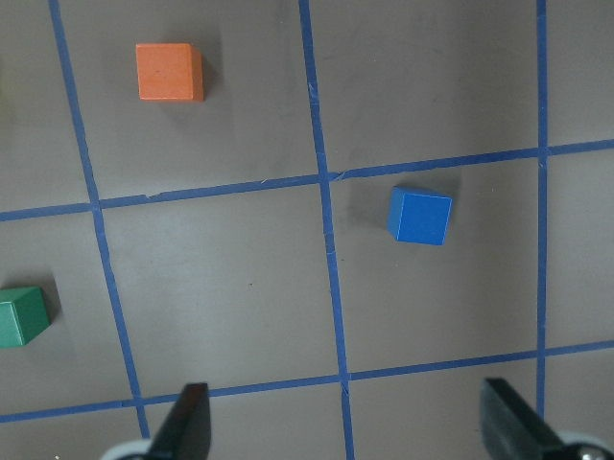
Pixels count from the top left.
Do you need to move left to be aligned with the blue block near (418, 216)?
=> No
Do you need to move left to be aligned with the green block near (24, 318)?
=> Yes
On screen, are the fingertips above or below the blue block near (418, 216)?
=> Below
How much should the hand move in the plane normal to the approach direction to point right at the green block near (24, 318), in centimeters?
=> left by 31.0, then down by 6.8
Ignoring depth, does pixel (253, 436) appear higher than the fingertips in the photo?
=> No
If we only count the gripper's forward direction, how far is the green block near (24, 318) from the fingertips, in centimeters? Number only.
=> 29.7
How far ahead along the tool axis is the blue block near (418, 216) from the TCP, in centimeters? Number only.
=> 29.1
